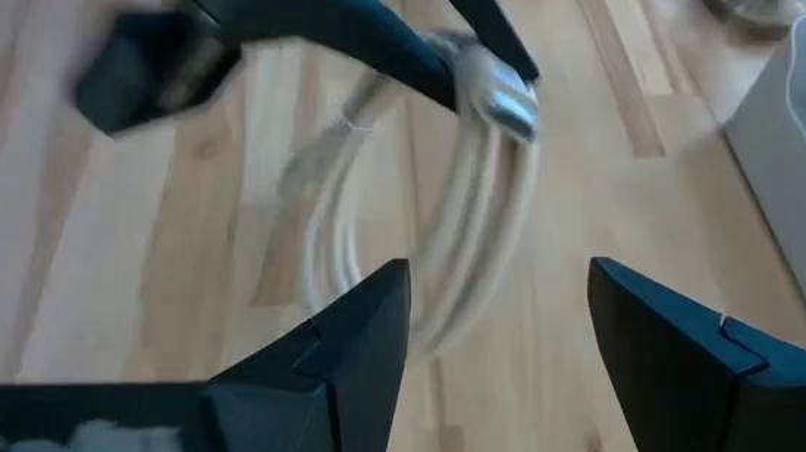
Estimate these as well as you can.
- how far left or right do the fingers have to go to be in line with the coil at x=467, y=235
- 9 mm to the left
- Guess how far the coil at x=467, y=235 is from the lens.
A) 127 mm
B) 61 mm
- A
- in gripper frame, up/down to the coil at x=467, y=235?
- 4 mm up
